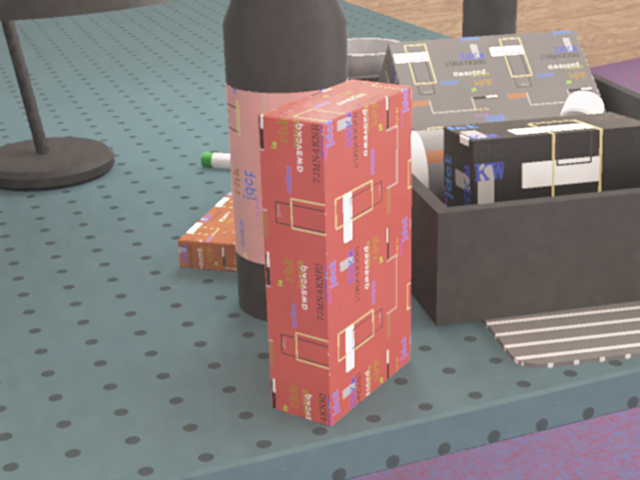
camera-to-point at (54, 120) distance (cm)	116.7
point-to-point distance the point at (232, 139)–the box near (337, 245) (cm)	15.4
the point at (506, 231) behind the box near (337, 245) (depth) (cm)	11.9
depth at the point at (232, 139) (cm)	64.7
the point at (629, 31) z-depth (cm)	560.7
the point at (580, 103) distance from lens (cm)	80.3
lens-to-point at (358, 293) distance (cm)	54.9
